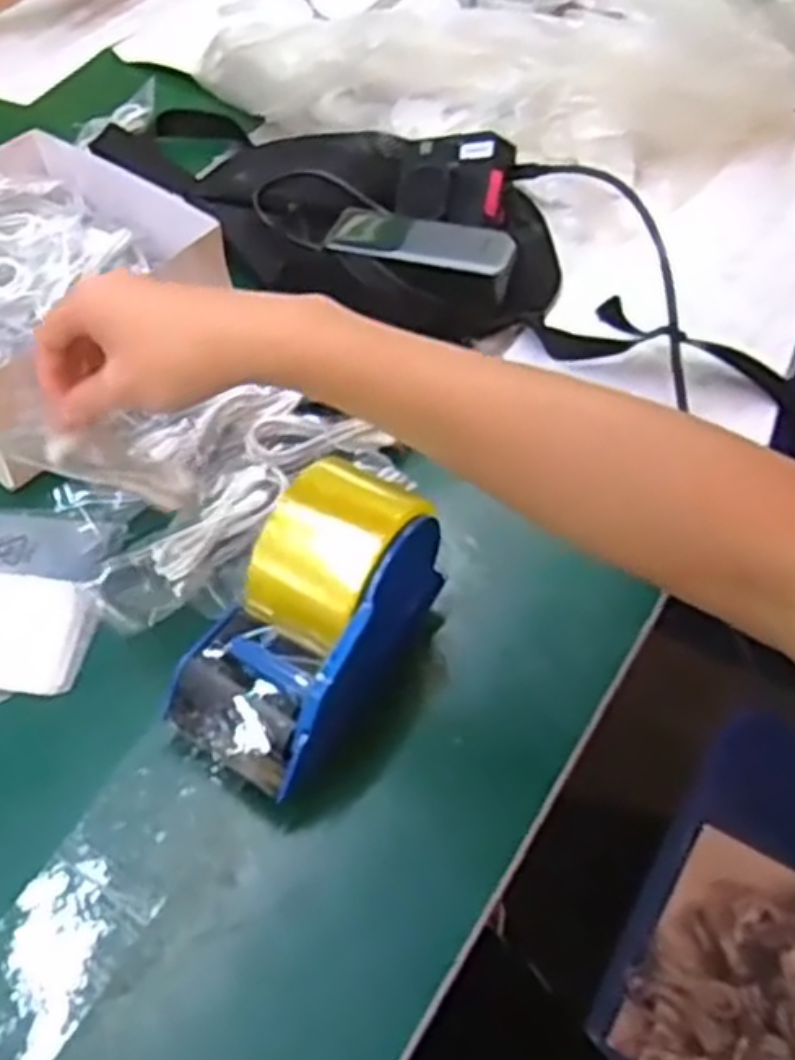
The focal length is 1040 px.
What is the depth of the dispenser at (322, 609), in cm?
50.9
